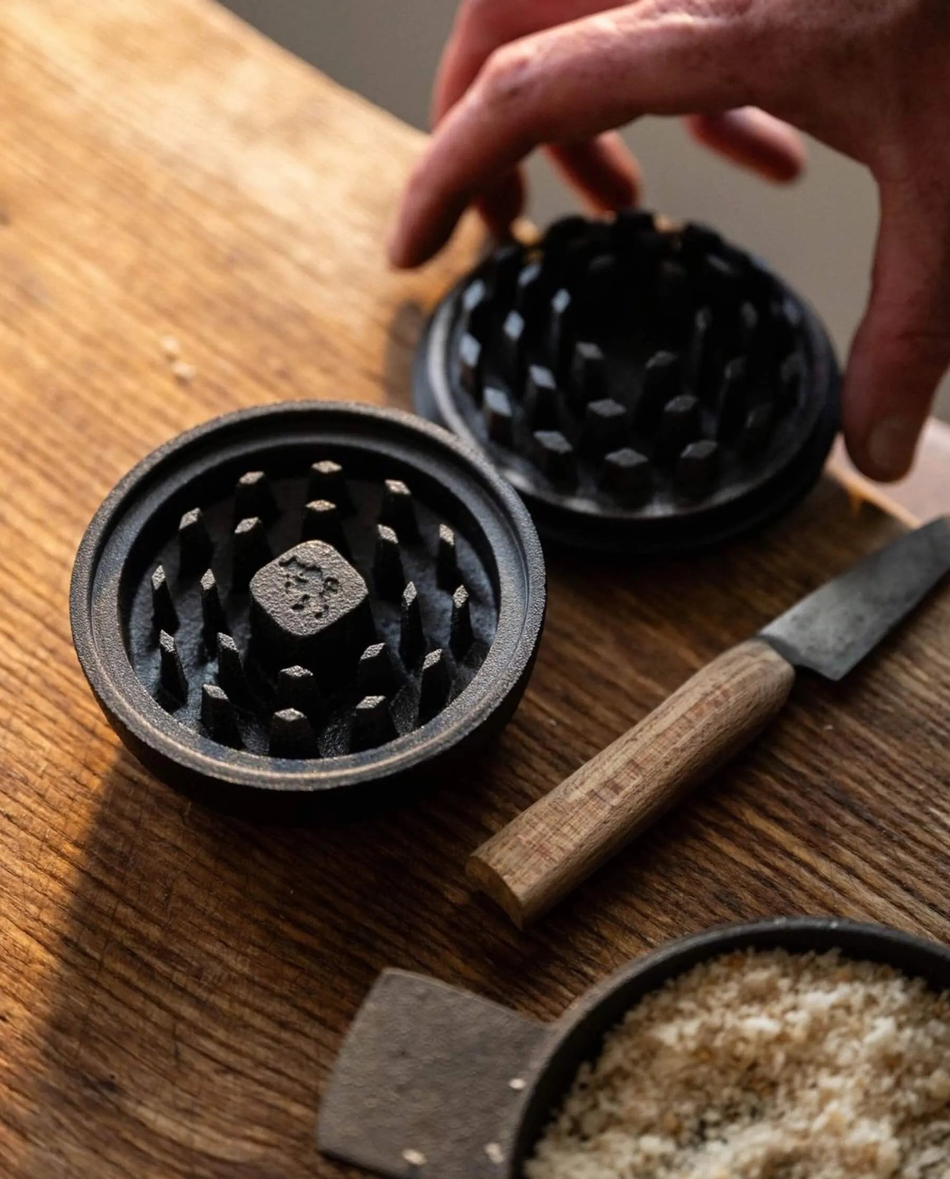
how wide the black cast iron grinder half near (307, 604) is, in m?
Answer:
0.074 m
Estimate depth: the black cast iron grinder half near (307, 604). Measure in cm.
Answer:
30.9 cm
